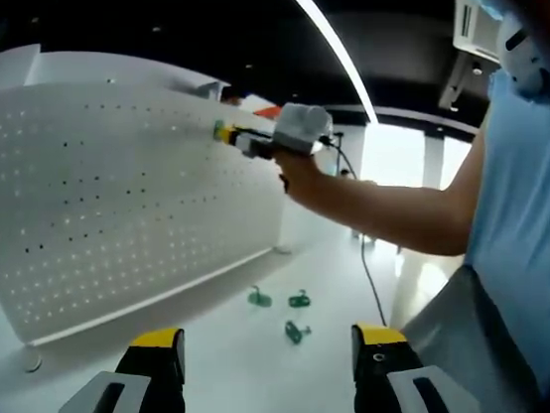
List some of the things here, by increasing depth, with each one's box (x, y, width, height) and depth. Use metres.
green plastic hook: [285, 321, 27, 23]; 0.298 m
green plastic hook: [248, 286, 24, 22]; 0.389 m
green plastic hook: [289, 289, 22, 19]; 0.389 m

